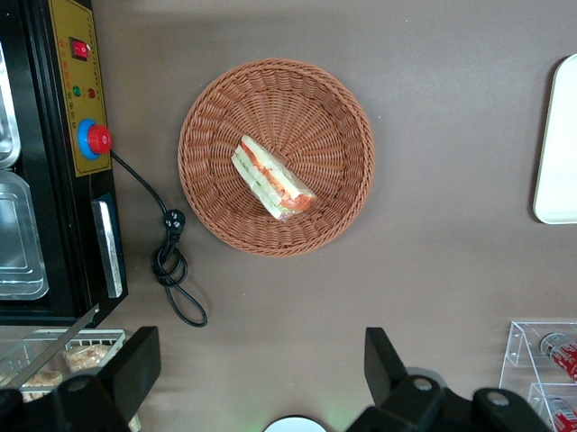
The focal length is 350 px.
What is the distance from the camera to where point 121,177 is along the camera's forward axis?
587 mm

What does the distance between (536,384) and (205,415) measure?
66.3 centimetres

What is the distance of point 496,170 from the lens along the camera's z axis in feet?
1.879

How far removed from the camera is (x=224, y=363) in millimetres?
683

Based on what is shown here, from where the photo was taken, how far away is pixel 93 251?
50.5cm

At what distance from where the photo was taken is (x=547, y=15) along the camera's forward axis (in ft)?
1.680

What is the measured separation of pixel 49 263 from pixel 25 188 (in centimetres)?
11.5

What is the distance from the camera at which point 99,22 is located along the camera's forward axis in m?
0.526

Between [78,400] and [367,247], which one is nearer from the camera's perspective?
[78,400]

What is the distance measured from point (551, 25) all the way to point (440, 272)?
1.352 feet

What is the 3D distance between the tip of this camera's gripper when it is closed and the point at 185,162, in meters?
0.410

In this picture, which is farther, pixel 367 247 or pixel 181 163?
pixel 367 247

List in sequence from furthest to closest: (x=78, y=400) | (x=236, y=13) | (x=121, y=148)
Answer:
1. (x=121, y=148)
2. (x=236, y=13)
3. (x=78, y=400)

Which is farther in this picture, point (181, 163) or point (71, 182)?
point (181, 163)

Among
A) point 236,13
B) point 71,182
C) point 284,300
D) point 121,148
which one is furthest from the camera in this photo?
point 284,300

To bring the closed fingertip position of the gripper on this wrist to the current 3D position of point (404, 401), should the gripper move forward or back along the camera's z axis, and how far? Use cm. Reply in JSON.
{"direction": "back", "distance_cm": 6.7}

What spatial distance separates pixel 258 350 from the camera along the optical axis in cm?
67.3

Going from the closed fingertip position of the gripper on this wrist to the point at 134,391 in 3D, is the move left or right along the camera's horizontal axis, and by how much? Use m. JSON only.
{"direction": "left", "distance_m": 0.044}

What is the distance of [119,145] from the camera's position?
0.573m

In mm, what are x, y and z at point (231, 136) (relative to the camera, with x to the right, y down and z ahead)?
(-94, -133, 551)

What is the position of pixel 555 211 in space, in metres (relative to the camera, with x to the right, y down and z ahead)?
(0.446, -0.016, 0.585)

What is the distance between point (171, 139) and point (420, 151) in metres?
0.406

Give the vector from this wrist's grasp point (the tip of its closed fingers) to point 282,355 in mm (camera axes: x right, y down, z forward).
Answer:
(-4, 210, 512)

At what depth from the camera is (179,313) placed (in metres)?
0.650

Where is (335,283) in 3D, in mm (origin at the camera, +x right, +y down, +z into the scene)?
(81, 113, 632)

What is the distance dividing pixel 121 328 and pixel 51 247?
27.2 centimetres

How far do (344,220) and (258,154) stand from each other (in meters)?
0.165
